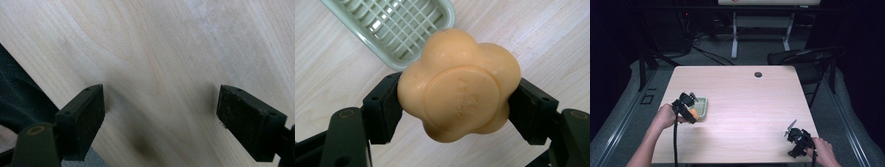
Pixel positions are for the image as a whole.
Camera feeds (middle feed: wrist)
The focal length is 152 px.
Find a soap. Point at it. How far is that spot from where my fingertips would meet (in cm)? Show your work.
Where the fingertips would meet: pixel (456, 86), depth ≈ 11.2 cm
Soap: pixel (458, 85), depth ≈ 7.2 cm
Ahead = object depth - fingertip depth = 7.2 - 11.2 = -4.0 cm
Right of the fingertips ≈ -0.2 cm
Down from the fingertips ≈ -0.1 cm
Distance = √(ahead² + right² + down²) = √((-4.0)² + (-0.2)² + (-0.1)²) = 4.0 cm
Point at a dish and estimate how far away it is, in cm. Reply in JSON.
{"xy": [396, 28], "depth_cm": 16.9}
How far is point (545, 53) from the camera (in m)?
0.18
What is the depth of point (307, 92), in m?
0.19
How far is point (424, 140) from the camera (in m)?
0.20
